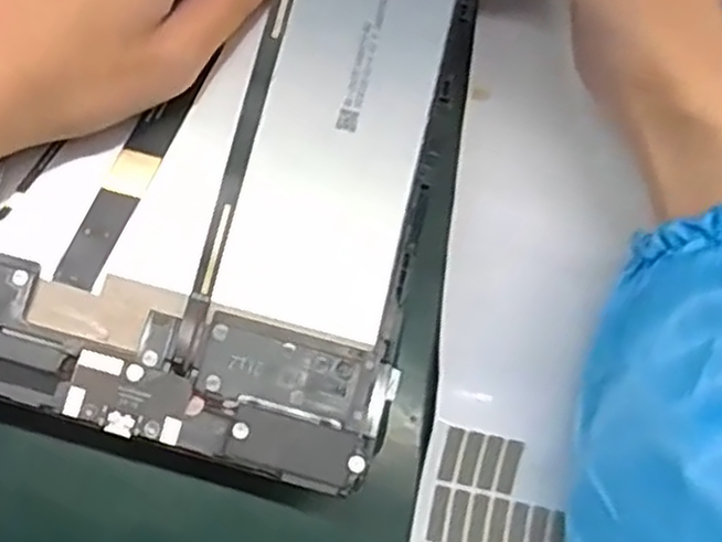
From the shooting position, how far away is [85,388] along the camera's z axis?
0.788ft

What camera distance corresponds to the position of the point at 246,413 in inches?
9.74

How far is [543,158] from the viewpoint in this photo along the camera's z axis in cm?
34.5

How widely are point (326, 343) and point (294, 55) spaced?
9.9 centimetres

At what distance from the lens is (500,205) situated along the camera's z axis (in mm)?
340

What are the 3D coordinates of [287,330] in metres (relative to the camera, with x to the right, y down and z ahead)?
(-0.024, 0.019, 0.257)

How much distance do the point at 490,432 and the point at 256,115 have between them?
140 millimetres

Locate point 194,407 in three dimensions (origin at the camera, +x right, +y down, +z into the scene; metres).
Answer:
(-0.052, 0.042, 0.246)

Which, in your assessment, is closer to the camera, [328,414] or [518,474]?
[328,414]

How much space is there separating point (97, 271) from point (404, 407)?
127 mm

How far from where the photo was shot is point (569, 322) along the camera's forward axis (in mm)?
328

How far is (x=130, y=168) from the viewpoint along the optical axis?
10.25 inches

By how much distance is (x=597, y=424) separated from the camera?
281mm

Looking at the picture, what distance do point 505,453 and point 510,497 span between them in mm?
16

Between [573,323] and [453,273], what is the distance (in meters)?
0.047

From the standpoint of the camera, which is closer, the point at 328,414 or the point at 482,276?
the point at 328,414

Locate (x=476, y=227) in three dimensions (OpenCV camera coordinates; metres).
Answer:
(0.042, -0.017, 0.336)

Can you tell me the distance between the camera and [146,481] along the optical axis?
0.959ft

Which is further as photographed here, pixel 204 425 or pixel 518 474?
pixel 518 474

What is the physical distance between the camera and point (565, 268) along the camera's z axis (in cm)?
33.6

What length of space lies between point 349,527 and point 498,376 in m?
0.078
